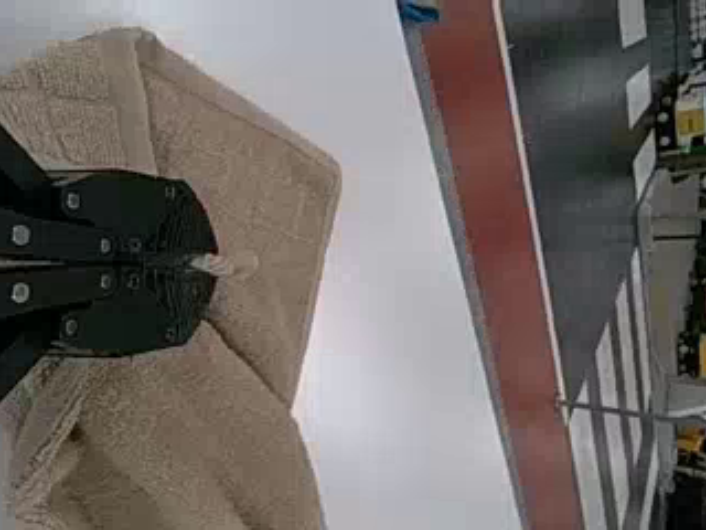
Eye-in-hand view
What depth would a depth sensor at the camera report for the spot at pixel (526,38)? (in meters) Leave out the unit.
2.91
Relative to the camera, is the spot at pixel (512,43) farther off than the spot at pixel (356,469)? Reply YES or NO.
YES
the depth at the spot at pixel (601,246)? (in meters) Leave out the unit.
4.37
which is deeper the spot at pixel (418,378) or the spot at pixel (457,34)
spot at pixel (457,34)
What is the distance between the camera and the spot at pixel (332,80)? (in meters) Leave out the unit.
0.35
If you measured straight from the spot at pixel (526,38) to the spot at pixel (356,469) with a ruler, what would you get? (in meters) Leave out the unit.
3.17
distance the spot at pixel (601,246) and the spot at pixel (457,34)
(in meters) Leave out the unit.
2.99
